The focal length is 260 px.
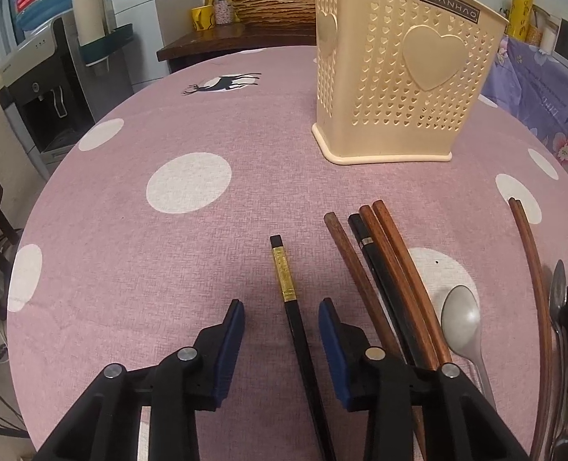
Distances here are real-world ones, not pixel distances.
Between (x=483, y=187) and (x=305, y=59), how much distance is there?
13.66 inches

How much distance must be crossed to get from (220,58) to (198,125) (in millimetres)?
266

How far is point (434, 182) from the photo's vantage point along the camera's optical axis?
185mm

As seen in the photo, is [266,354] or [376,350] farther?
[266,354]

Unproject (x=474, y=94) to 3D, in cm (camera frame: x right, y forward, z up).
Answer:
(15.5, 14.3, 11.3)

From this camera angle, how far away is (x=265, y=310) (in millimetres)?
128

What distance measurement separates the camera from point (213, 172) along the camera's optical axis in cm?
19.1

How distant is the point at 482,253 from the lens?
0.473 ft

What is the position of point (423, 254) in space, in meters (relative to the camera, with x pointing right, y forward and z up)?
(0.089, 0.145, -0.014)

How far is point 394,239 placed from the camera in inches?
5.75

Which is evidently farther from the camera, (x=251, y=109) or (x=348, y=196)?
(x=251, y=109)

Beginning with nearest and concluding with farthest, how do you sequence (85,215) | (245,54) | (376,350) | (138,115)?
(376,350)
(85,215)
(138,115)
(245,54)

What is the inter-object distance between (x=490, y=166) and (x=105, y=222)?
371 millimetres

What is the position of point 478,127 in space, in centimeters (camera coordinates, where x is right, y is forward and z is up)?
(26.9, 25.8, 14.6)

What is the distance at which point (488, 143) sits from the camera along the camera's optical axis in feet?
0.775

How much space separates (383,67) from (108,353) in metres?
0.238

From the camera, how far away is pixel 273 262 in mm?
144

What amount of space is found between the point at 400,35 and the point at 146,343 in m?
0.229

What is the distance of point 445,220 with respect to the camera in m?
0.162

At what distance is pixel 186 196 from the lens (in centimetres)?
17.7

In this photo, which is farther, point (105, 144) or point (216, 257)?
point (105, 144)

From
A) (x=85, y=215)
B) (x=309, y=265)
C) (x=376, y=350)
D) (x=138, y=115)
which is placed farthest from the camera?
(x=138, y=115)

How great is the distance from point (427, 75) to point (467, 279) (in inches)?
5.50
